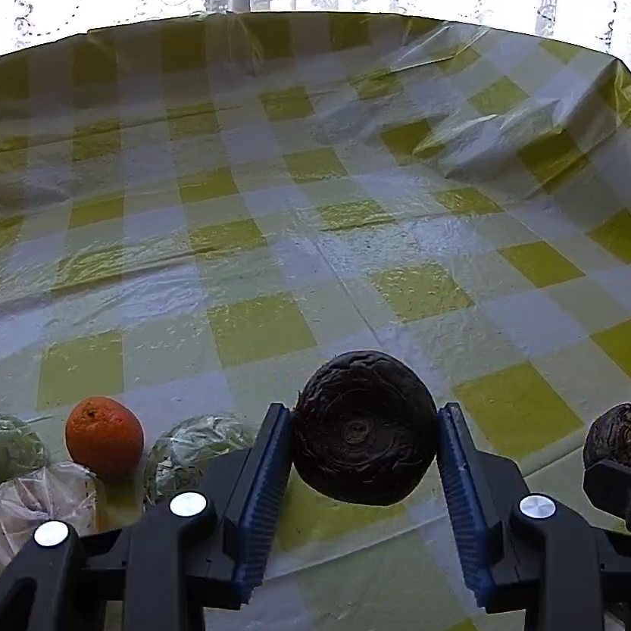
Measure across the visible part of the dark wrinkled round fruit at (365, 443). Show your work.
True size ~ 4.1 cm
Opposite edges: (365, 351), (365, 504)
Size in pixels = 504 - 351 = 153 px
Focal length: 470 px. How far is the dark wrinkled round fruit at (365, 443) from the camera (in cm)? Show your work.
Distance from the camera = focal length * true size / size in pixels = 470 * 4.1 / 153 = 12.6 cm
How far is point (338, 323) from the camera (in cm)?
28.2
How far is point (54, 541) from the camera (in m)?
0.061
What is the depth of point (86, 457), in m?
0.168
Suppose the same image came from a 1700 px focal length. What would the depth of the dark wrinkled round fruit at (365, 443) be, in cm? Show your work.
Distance from the camera = focal length * true size / size in pixels = 1700 * 4.1 / 153 = 45.6 cm
